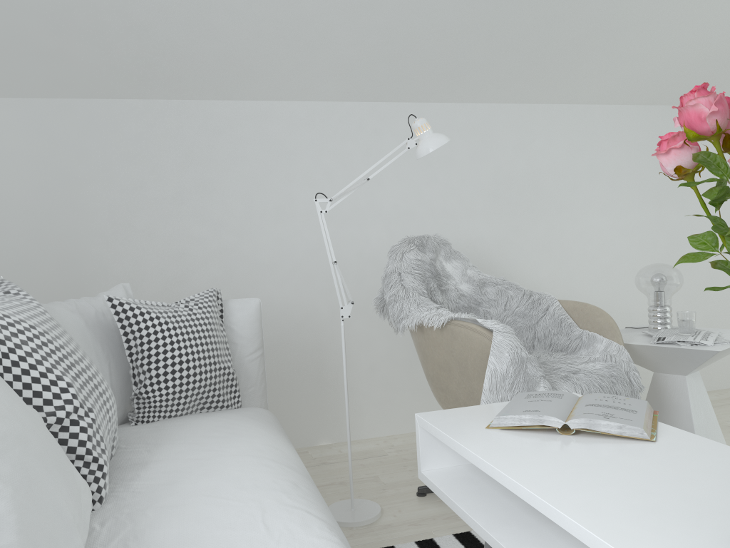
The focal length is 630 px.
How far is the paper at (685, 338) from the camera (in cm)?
238.6
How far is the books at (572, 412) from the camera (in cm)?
141.7
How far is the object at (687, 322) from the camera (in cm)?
238.2
